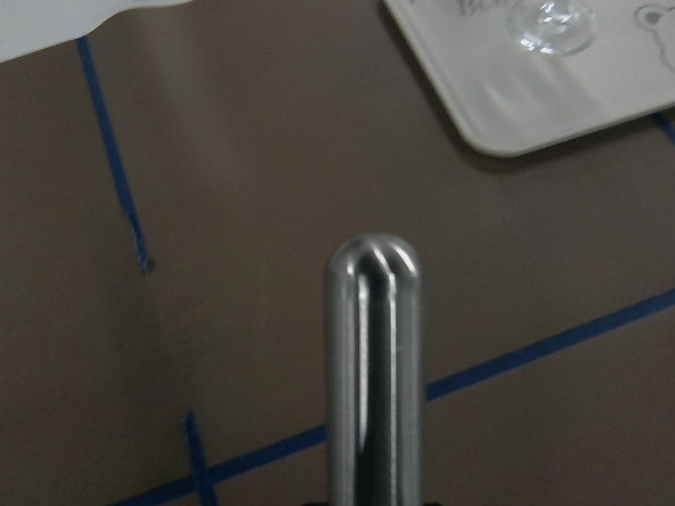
> Can you tell how far point (x=473, y=451) is from the camera?
Its depth is about 28.2 cm.
> what depth is point (x=391, y=327) at
Depth: 9.9 cm.
> Determine the distance from point (x=511, y=92) to point (x=473, y=451).
Best guess: 23.9 cm.
> From the camera, how far is point (x=236, y=174)?
Looks like 31.7 cm.
> Less than 20 cm between the lens and point (x=376, y=59)? (yes/no)
No.
> When you look at this picture and think about how far things are from the camera, which would you say is nearer, point (x=209, y=454) or point (x=317, y=30)?
Point (x=209, y=454) is the nearer one.
> What distance is there between point (x=317, y=30) and point (x=209, y=454)?
Around 28.0 cm.
> If I'm looking through this camera, how far away is point (x=511, y=92)?
36.9 cm or so.
